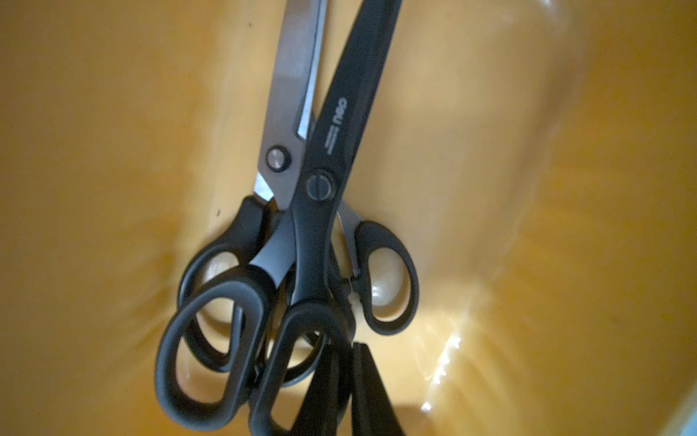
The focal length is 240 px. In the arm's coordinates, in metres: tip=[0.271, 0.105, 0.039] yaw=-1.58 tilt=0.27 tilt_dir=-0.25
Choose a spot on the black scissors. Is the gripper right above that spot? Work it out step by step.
Black scissors: at (316, 173)
Spot straight below the gripper: (344, 337)
Offset right in the picture ~ -0.010 m
Offset up in the picture ~ 0.066 m
Picture right, in the arm's axes = (cos(yaw), sin(yaw)) = (cos(-1.58), sin(-1.58)) = (-0.009, -1.000)
Picture up, in the arm's axes = (-sin(yaw), cos(yaw)) = (1.000, -0.009)
Move = offset right * picture right + offset up * picture up = -0.010 * (-0.009, -1.000) + 0.066 * (1.000, -0.009) = (0.066, 0.009) m
Goal = tip + move = (0.271, 0.105) + (0.066, 0.009) = (0.337, 0.114) m
Length of the move = sqrt(0.066**2 + 0.009**2) = 0.067 m
Lined up (within 0.02 m)? 0.067 >= 0.02, so no
